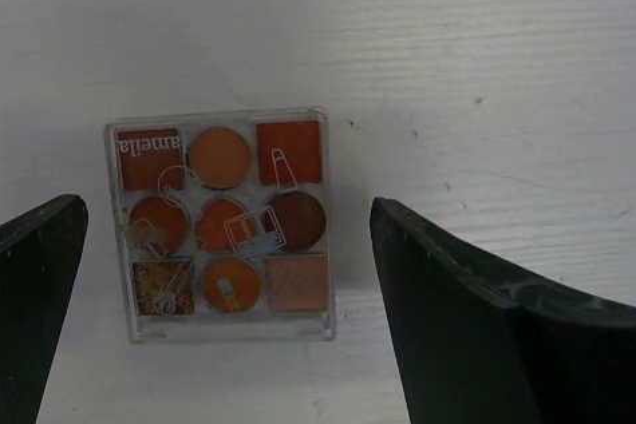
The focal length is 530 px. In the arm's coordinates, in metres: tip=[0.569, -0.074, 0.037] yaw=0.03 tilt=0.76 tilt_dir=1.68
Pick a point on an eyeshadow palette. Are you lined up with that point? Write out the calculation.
Eyeshadow palette: at (220, 195)
Where the gripper would land, going straight down: (229, 201)
Gap right in the image ≈ -0.003 m
Gap up in the image ≈ 0.001 m
Image right, in the arm's axes = (cos(yaw), sin(yaw)) = (cos(0.03), sin(0.03)) = (1.000, 0.030)
Image up, in the arm's axes = (-sin(yaw), cos(yaw)) = (-0.030, 1.000)
Move = gap right × image right + gap up × image up = -0.003 × (1.000, 0.030) + 0.001 × (-0.030, 1.000) = (-0.003, 0.001) m
Target = tip + move = (0.569, -0.074) + (-0.003, 0.001) = (0.566, -0.073) m
Distance to move = √((-0.003)² + 0.001²) = 0.003 m
Lined up (within 0.02 m)? 0.003 < 0.02, so yes
